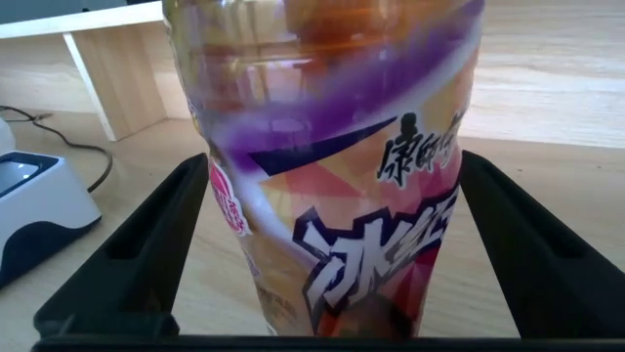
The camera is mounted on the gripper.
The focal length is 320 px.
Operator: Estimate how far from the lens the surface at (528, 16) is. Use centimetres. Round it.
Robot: approx. 30 centimetres
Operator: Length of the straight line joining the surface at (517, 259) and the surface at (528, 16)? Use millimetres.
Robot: approx. 315 millimetres
